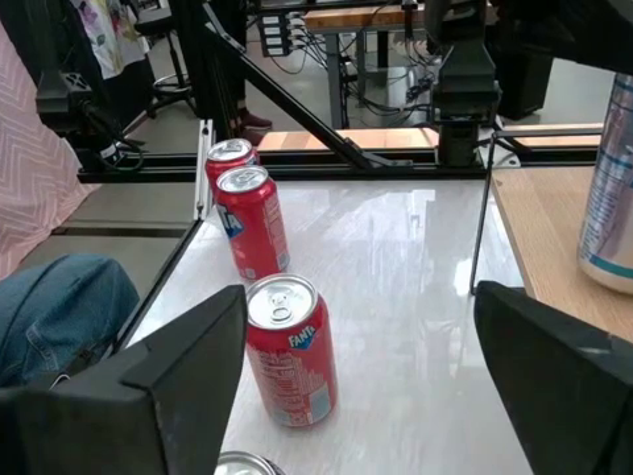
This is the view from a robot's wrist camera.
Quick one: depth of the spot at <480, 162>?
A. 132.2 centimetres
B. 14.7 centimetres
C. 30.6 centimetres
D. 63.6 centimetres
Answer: D. 63.6 centimetres
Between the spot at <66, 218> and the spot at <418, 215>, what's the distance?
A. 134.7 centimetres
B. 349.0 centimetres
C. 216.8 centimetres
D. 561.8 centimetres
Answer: C. 216.8 centimetres
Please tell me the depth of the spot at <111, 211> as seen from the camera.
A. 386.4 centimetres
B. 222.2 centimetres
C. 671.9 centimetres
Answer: B. 222.2 centimetres
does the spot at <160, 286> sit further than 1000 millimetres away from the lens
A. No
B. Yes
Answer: A. No
